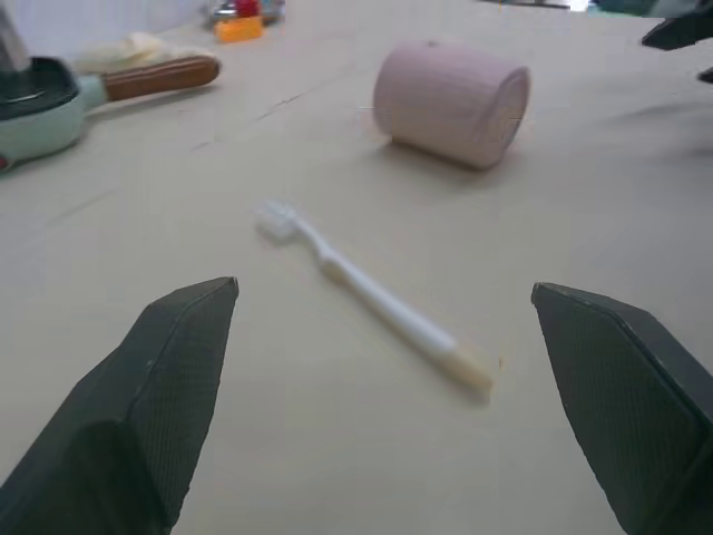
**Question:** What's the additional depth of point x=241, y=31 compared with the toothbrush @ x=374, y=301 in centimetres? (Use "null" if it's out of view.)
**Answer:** About 46.5 centimetres.

